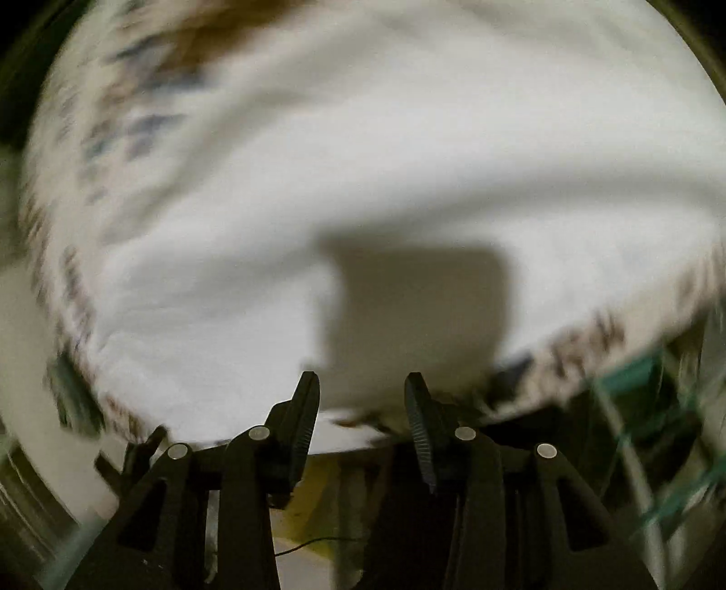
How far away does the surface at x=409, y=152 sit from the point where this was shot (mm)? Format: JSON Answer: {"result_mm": 158}
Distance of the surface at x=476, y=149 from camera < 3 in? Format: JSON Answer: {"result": false}
